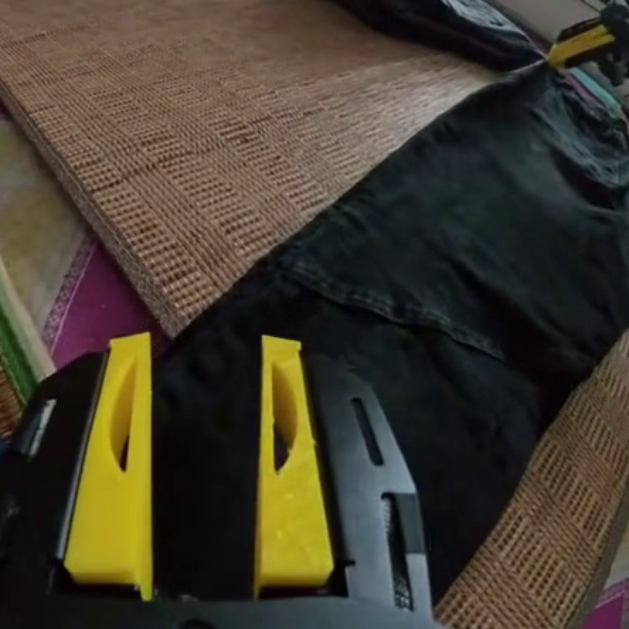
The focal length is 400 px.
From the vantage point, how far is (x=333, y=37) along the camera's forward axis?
561 mm

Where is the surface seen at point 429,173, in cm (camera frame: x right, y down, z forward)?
(12.5, -14.5, 40.6)

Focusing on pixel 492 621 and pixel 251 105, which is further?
pixel 251 105

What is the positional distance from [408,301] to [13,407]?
0.274m

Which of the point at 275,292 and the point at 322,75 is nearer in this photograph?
the point at 275,292

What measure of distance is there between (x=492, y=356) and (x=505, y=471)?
0.288 ft

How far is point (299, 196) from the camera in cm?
33.2

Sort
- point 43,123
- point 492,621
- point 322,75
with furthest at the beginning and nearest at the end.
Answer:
point 322,75 → point 43,123 → point 492,621

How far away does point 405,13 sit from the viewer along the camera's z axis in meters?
0.584

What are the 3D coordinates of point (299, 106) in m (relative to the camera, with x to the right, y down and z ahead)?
(-0.007, -0.227, 0.413)

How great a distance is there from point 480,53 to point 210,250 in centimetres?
71.1

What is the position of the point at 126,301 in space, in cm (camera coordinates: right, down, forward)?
(-12.4, -1.0, 24.6)

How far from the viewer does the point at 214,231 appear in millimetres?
286

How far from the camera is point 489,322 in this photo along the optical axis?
1.061ft

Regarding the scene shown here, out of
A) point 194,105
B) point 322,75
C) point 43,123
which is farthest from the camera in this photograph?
point 322,75

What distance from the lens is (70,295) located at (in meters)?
0.235

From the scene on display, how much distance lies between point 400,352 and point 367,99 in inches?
13.40

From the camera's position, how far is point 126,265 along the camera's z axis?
247 mm

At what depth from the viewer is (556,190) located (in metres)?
0.494

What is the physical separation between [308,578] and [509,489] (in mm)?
250

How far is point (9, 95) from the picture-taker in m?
0.305

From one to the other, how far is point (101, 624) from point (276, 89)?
0.486m

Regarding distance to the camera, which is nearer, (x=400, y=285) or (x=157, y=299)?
(x=157, y=299)
